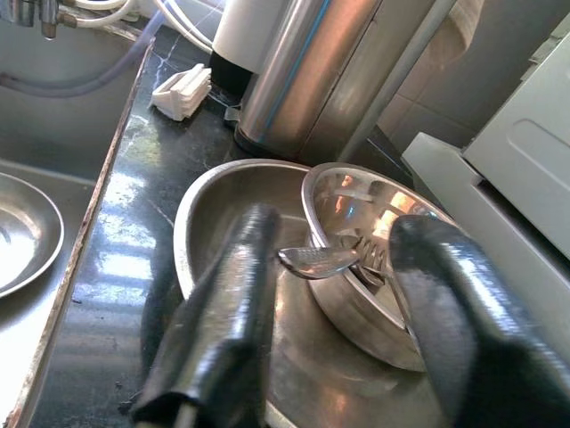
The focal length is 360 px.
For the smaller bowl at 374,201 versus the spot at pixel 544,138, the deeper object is the spot at pixel 544,138.
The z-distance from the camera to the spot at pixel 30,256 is 38.3 cm.
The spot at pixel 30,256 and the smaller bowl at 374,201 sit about 37.1 cm from each other.
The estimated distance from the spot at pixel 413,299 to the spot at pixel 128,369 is 10.5 cm.
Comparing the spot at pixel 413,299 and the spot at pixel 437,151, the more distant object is the spot at pixel 437,151.
